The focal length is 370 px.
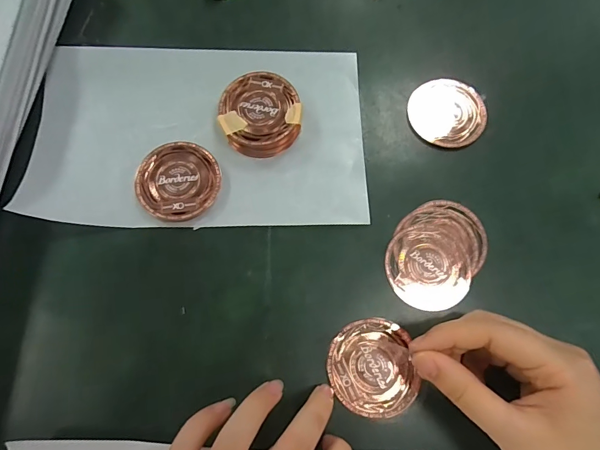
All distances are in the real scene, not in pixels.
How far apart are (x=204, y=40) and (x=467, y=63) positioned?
23.0 centimetres

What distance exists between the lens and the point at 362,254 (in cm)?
26.9

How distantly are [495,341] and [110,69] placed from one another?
1.092 ft

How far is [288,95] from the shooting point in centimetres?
27.9

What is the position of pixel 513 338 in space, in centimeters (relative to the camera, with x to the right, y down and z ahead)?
(11.3, 6.0, 19.9)

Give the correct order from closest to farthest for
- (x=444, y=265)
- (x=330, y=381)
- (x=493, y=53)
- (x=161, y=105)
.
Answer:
(x=330, y=381) → (x=444, y=265) → (x=161, y=105) → (x=493, y=53)

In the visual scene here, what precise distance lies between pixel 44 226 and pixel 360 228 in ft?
0.724

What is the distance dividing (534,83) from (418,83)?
0.333ft

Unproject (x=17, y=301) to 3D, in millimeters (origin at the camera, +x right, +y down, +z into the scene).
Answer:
(-190, 52, 244)

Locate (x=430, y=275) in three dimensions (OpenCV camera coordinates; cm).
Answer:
(9.2, 3.6, 26.5)

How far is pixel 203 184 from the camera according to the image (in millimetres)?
268

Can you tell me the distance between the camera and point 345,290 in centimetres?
26.4

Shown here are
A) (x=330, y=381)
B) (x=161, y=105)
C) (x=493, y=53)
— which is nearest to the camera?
(x=330, y=381)

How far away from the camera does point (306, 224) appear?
270mm

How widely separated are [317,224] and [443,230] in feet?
0.306

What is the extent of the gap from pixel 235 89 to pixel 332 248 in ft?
0.461

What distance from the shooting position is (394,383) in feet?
0.795

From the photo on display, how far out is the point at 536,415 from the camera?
19.0 centimetres

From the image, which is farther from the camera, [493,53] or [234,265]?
[493,53]

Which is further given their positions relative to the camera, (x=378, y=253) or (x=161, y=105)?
(x=161, y=105)

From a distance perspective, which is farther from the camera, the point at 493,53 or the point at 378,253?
the point at 493,53

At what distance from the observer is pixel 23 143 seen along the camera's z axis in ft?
0.878

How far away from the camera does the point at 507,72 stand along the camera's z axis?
1.089 feet
